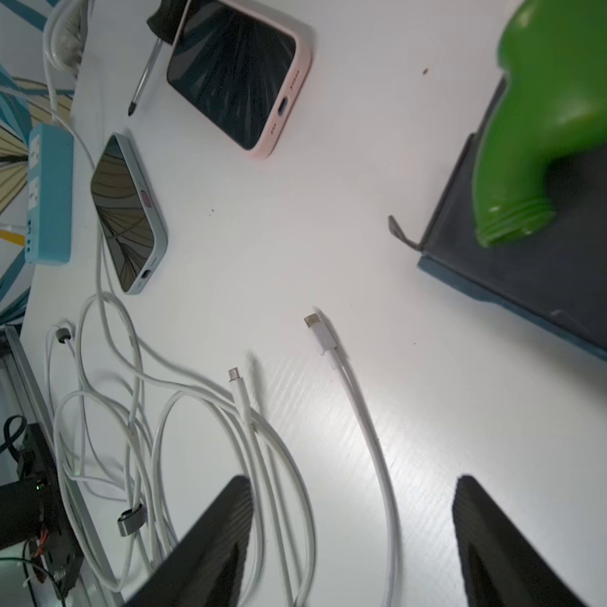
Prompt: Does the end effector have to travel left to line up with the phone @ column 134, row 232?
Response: Yes

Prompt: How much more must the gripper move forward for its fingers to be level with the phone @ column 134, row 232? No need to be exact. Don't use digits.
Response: Nine inches

